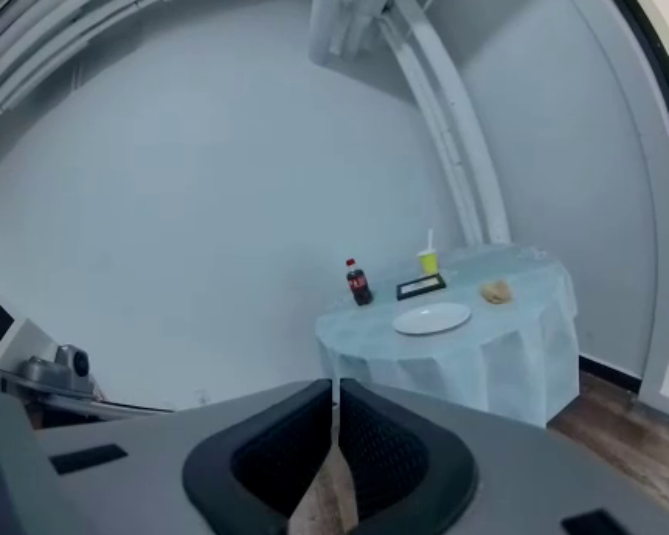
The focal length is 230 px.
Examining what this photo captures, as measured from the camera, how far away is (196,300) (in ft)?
3.738

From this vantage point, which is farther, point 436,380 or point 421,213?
point 421,213

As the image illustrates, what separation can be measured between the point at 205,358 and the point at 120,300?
1.977ft

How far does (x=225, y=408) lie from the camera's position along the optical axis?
0.069m

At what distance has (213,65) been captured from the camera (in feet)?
3.297

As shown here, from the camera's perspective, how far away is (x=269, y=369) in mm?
1243

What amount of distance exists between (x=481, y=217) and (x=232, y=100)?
54.98 inches

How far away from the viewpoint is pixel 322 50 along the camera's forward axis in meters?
1.053

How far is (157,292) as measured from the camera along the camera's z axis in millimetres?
1095

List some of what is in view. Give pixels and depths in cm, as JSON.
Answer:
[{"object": "plate", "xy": [433, 320], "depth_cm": 50.7}]

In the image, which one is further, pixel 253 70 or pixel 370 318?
pixel 253 70

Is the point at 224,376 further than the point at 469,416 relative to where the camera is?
Yes

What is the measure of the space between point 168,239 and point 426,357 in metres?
1.284

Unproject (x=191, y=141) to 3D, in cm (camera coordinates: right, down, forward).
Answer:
(-75.7, -66.8, 104.7)

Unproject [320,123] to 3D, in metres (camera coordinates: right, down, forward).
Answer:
(-0.076, -0.787, 1.161)

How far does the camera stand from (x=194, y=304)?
3.739 ft

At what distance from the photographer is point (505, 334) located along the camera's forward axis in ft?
1.185

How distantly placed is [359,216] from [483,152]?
0.673 metres
